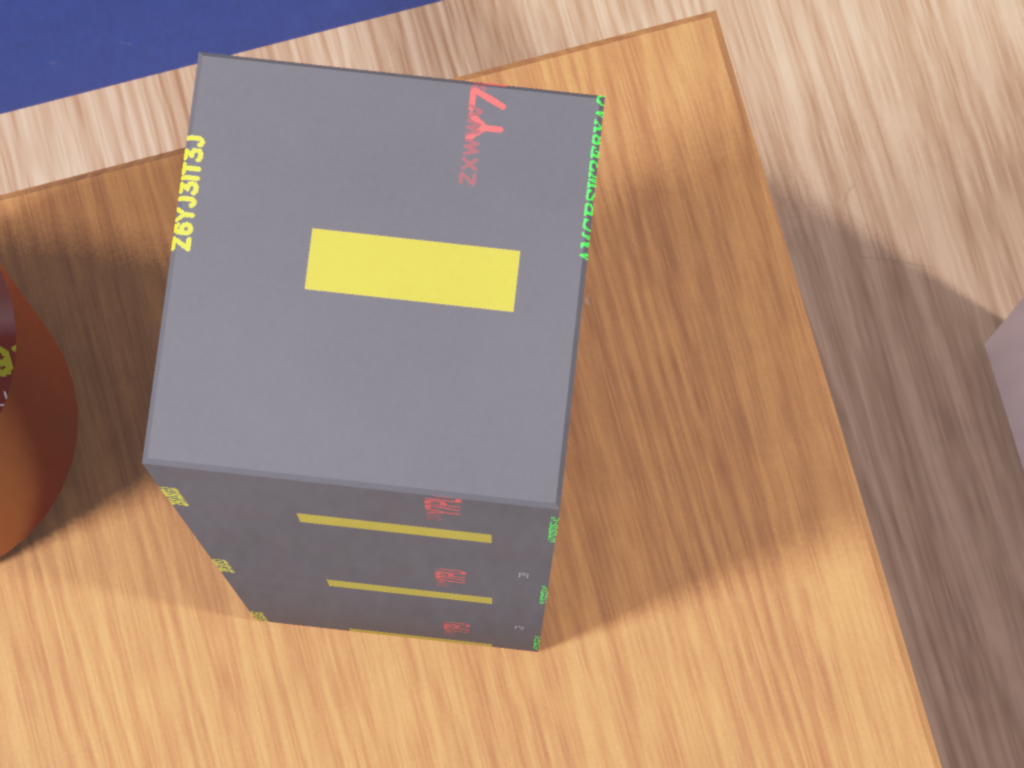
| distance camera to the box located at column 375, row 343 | 44.3 cm |
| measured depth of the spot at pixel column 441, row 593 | 56.2 cm |
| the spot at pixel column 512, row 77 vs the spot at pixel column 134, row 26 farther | the spot at pixel column 134, row 26 |
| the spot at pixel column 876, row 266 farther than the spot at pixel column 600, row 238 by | 68.3 cm |
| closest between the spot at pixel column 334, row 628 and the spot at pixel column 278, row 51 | the spot at pixel column 334, row 628 |
